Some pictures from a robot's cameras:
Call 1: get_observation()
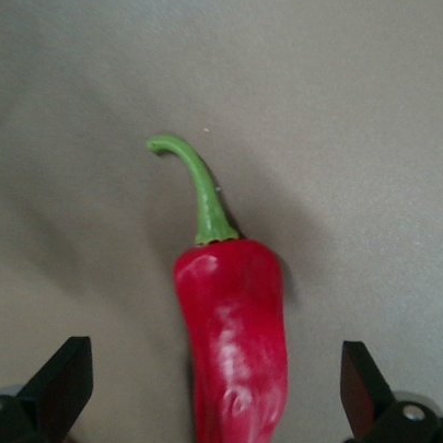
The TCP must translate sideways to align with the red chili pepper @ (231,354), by 0.6 cm to the right.
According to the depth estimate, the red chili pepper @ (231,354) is 15.7 cm from the camera.
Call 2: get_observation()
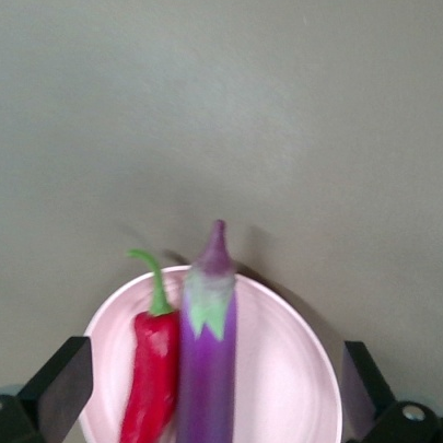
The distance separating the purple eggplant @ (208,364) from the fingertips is 10.9 cm.
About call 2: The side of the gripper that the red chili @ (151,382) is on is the left.
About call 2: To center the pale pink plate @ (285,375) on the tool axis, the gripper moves 4.0 cm to the right and 7.4 cm down.
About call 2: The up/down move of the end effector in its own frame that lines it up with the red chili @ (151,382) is 7.2 cm down.
